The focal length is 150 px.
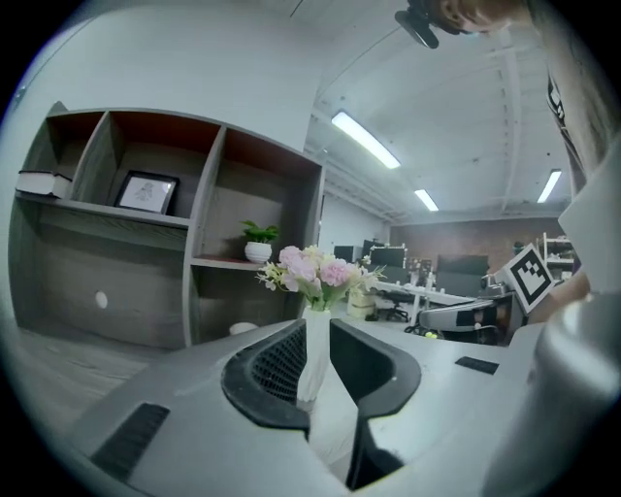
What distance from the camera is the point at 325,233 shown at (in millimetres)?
3703

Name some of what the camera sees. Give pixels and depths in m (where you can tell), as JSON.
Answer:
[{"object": "small potted plant", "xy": [257, 243], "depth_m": 0.320}, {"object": "book", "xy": [40, 182]}]

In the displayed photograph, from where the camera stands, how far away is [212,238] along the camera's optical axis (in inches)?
13.35

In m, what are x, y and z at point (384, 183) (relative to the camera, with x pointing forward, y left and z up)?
(2.897, -1.602, 1.429)

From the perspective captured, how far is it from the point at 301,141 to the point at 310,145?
208.9cm

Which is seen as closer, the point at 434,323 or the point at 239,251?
the point at 434,323

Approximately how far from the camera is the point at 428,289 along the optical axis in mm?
1571

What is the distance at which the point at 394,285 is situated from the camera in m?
1.974

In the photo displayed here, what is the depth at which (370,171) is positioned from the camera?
101.49 inches

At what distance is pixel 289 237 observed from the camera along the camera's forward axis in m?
0.452

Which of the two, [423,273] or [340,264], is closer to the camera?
[340,264]

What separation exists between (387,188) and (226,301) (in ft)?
12.093

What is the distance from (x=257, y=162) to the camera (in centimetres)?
36.2

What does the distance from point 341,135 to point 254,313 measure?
7.948 feet

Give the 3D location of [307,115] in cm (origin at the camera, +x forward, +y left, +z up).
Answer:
(48.4, 2.1, 55.5)

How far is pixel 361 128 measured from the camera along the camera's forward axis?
1261 mm

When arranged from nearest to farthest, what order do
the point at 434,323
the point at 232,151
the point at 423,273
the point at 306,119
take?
the point at 434,323, the point at 232,151, the point at 306,119, the point at 423,273

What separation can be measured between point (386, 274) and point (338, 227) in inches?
79.29
